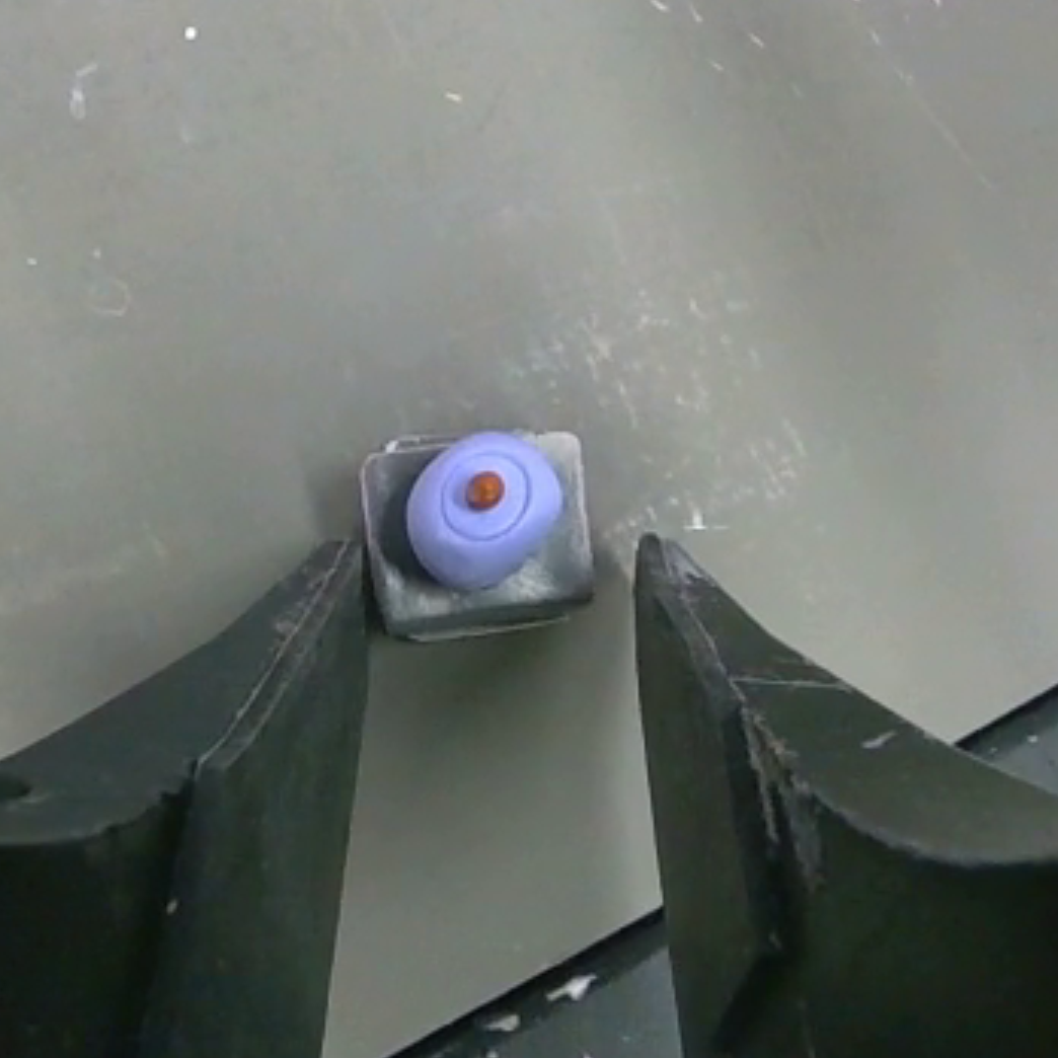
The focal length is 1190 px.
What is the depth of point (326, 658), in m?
0.12
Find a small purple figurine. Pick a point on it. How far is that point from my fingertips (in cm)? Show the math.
Where the fingertips would meet: at (497, 571), depth ≈ 14.9 cm
Small purple figurine: at (484, 506), depth ≈ 12.7 cm
Ahead = object depth − fingertip depth = 12.7 − 14.9 = -2.2 cm
Right of the fingertips ≈ -0.1 cm
Down from the fingertips ≈ -1.0 cm
Straight-line distance = √(ahead² + right² + down²) = √((-2.2)² + (-0.1)² + (-1.0)²) = 2.4 cm
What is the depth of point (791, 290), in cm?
16.6
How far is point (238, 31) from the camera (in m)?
0.16
